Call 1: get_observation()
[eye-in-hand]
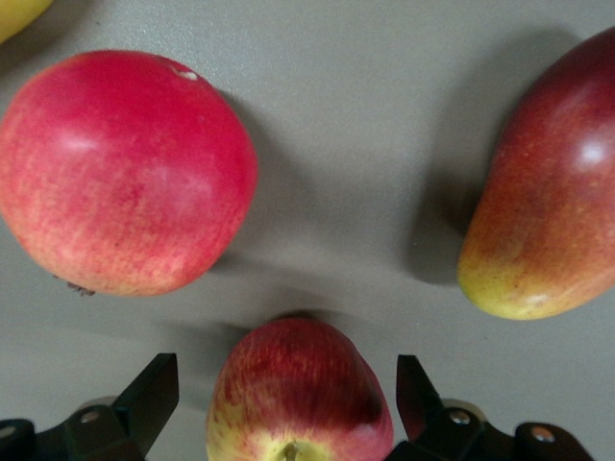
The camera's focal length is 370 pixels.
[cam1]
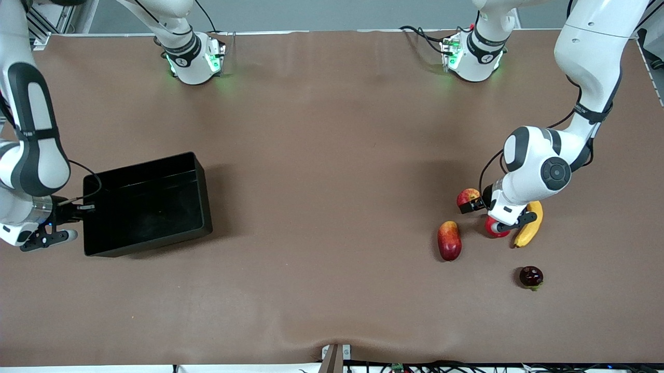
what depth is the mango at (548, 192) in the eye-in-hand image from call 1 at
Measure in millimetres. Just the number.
126

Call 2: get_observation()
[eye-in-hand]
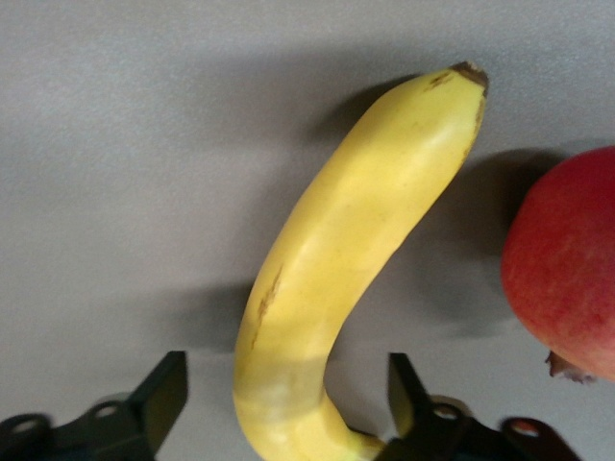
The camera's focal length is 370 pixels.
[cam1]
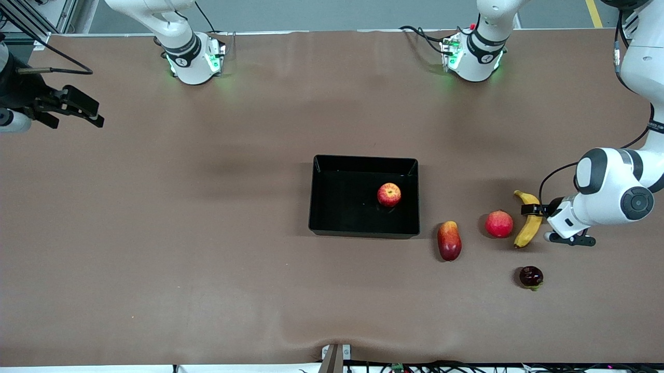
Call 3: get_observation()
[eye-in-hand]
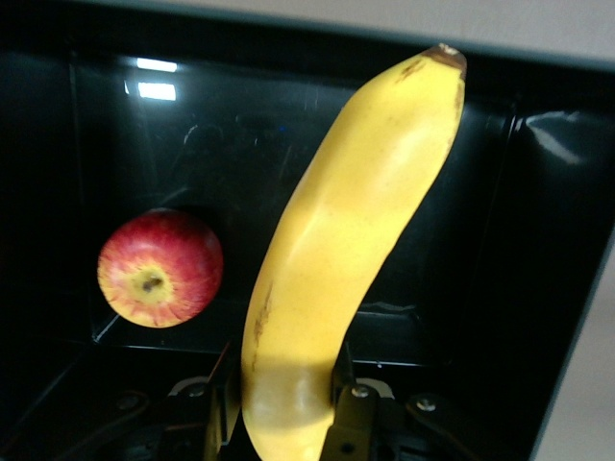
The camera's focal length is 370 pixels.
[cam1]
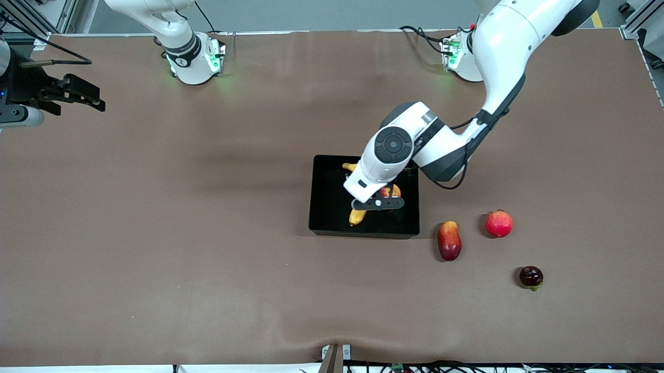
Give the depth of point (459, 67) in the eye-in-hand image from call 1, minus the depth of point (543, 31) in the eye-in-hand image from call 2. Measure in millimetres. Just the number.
24

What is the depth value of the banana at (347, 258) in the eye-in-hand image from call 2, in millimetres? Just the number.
122

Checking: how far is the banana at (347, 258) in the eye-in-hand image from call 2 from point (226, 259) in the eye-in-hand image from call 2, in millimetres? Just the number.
62

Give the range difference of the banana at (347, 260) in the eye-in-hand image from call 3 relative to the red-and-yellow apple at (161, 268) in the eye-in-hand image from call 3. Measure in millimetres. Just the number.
-97

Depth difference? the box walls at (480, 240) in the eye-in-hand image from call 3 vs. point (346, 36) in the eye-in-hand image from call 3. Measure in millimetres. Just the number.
132

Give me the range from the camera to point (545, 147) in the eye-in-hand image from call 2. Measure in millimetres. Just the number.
148

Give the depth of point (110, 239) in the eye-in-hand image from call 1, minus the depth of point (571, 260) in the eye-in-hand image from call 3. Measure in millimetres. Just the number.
-106

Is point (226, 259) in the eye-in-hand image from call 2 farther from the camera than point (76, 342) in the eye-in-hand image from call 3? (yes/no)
no

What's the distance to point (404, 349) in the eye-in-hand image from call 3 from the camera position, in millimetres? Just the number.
314

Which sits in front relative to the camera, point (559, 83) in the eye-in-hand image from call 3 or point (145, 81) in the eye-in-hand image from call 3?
point (559, 83) in the eye-in-hand image from call 3

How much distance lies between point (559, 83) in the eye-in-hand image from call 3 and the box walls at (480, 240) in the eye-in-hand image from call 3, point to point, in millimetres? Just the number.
127

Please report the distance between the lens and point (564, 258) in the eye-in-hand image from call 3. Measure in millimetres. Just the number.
209

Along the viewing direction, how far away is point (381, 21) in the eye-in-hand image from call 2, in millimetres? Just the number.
132

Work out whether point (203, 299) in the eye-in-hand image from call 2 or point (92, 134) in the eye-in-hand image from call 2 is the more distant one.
point (203, 299) in the eye-in-hand image from call 2

